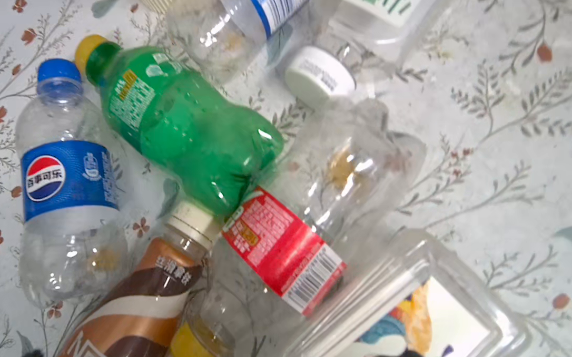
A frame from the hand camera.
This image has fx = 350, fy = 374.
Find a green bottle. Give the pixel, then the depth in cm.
<183, 123>, 18.9 cm
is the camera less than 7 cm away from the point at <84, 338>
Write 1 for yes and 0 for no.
0
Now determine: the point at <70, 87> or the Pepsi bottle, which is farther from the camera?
the point at <70, 87>
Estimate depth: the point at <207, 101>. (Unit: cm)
19.6 cm
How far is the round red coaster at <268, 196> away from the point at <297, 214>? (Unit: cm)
no round red coaster visible
